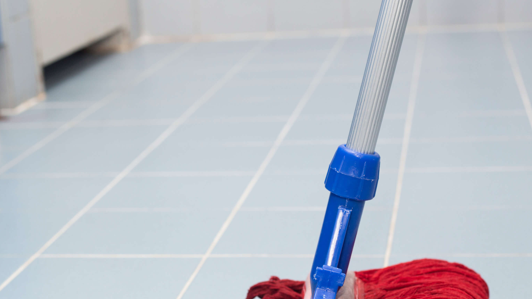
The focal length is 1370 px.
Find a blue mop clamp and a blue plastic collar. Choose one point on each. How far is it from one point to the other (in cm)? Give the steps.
Blue mop clamp: pixel (336, 244), depth ≈ 121.2 cm
Blue plastic collar: pixel (353, 174), depth ≈ 119.8 cm
Offset in the image plane ≈ 6.3 cm
Depth offset = 121.2 - 119.8 = 1.4 cm
Straight-line distance = √(offset in the image plane² + depth offset²) = √(6.3² + 1.4²) = 6.5 cm
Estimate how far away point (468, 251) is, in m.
1.598
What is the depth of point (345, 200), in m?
1.212
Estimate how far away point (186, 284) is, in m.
1.551
